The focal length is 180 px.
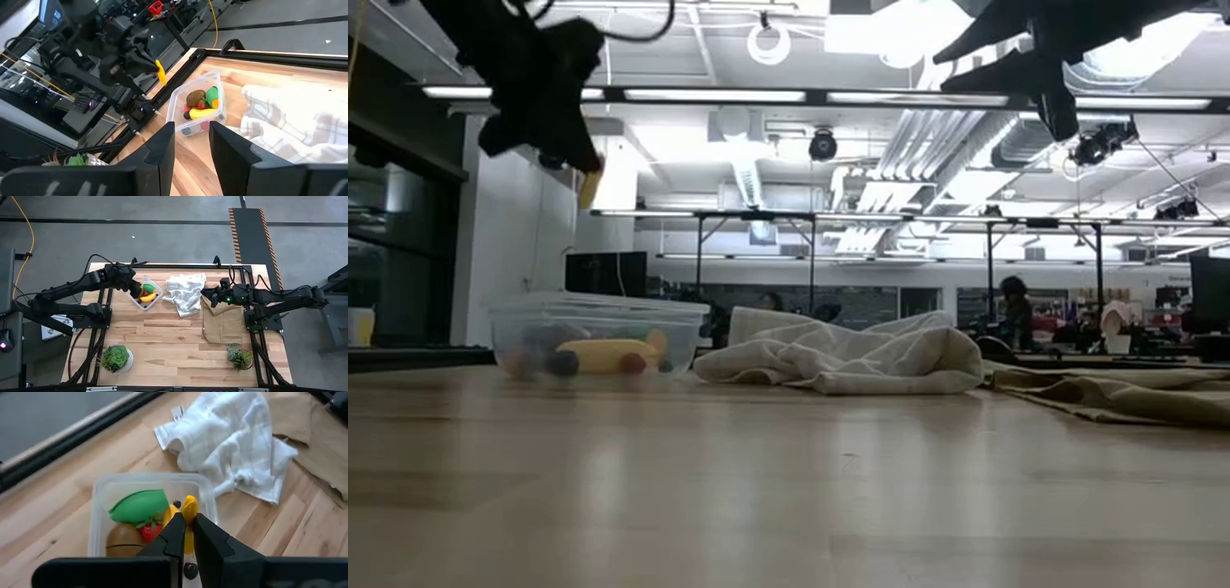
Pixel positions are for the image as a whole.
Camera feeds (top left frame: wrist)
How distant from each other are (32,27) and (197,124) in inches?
131.45

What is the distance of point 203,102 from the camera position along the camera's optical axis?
488 millimetres

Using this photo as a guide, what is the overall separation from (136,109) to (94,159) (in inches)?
8.75

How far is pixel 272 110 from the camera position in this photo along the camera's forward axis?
13.01 inches

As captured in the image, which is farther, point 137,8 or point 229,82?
point 137,8

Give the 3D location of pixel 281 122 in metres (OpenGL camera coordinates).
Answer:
(0.191, -0.045, -0.322)

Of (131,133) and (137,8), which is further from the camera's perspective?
(137,8)

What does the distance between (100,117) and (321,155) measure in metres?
1.003

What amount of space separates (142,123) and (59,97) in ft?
10.260

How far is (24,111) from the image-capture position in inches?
111.62

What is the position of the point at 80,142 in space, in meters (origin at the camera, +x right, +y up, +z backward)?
(-1.833, -0.841, -3.298)

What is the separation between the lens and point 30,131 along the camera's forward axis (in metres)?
2.829

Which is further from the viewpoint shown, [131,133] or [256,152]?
[131,133]

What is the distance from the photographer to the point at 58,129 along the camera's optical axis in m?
3.149

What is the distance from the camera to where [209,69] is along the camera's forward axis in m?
0.650

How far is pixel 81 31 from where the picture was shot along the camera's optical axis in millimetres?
394

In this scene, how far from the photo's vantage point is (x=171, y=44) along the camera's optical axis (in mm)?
3687
